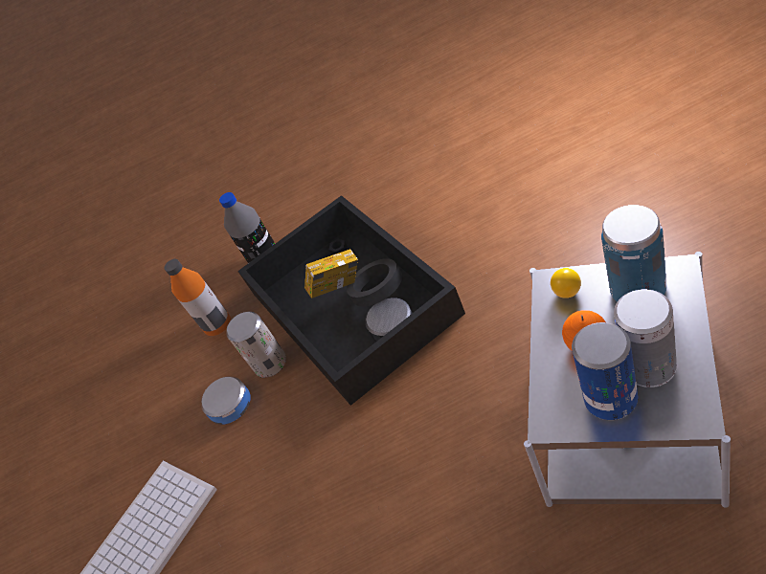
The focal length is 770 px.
Between the ball located at <565, 282> and the jar located at <634, 251>, what's the distance, in centimetres?

about 13cm

What is the distance between the camera and the bottle located at <245, 228>, in centimetres?

about 151cm

How far off is the box located at <330, 273> from whoever took this picture, in centimetres?

about 139cm

